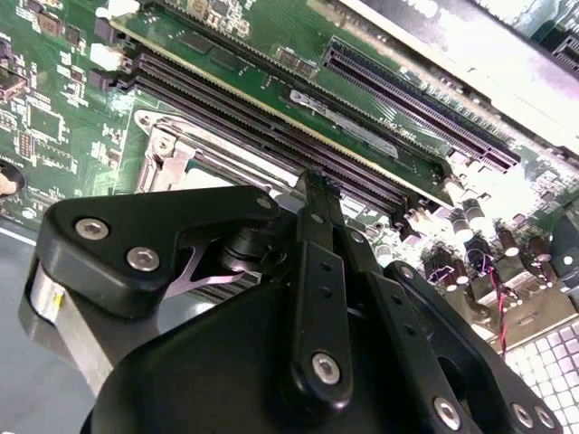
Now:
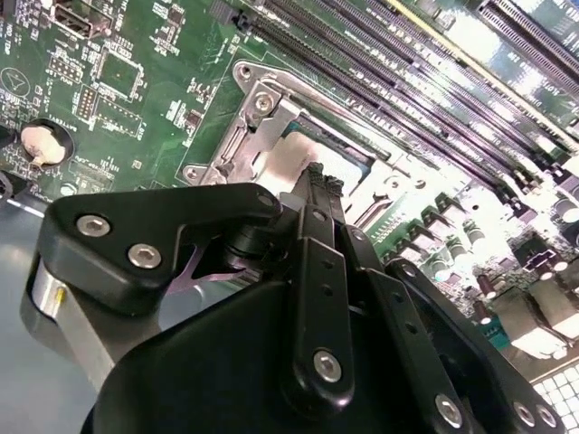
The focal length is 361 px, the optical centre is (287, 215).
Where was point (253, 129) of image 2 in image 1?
[161, 167]
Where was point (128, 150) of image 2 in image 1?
[68, 181]
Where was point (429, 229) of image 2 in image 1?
hidden
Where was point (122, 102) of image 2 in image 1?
[53, 144]
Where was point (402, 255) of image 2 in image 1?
hidden
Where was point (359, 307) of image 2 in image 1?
on the gripper
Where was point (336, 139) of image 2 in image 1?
[234, 172]
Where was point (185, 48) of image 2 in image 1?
[91, 100]
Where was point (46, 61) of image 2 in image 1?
out of view
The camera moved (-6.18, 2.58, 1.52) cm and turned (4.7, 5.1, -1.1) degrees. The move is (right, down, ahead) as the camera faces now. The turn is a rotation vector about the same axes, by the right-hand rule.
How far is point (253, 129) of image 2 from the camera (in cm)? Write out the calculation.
In image 1: (161, 167)
Lens distortion: small
With the camera's turn undone = (161, 167) rotated by (-4.7, -5.1, 1.1) degrees = (126, 193)
Disparity in x = 126 - 253 = -127 px
Pixels from centre = 126 - 287 = -161 px
Depth = (focal length * move right - pixels from centre * move ahead) / disparity = (361 * (-6.18) - (-161) * 1.52) / (-127) = (-2230.98 - (-244.72)) / (-127) = -1986.26 / (-127) = 15.6 cm
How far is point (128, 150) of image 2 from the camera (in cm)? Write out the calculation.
In image 1: (68, 181)
Lens distortion: small
With the camera's turn undone = (68, 181) rotated by (-4.7, -5.1, 1.1) degrees = (23, 205)
Disparity in x = 23 - 128 = -105 px
Pixels from centre = 23 - 287 = -264 px
Depth = (focal length * move right - pixels from centre * move ahead) / disparity = (361 * (-6.18) - (-264) * 1.52) / (-105) = (-2230.98 - (-401.28)) / (-105) = -1829.7 / (-105) = 17.4 cm
